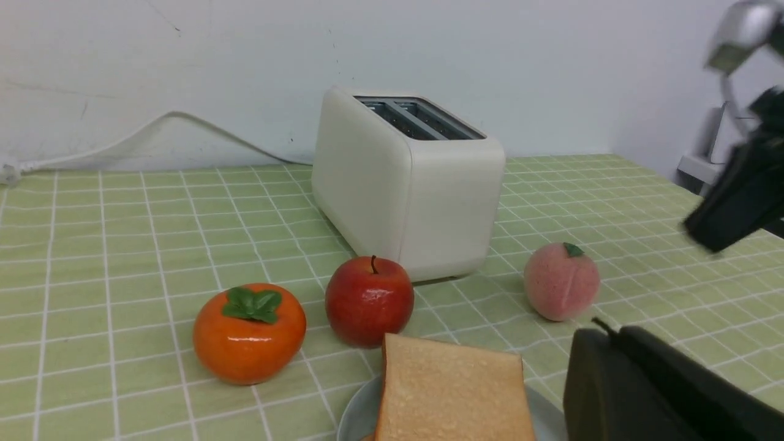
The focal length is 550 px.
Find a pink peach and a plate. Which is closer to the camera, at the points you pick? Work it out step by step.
Pink peach: at (561, 281), depth ≈ 53.9 cm
Plate: at (356, 416), depth ≈ 40.1 cm
Depths: 40.1 < 53.9
Answer: plate
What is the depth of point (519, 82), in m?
0.971
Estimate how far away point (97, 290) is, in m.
0.494
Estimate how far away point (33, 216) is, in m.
0.581
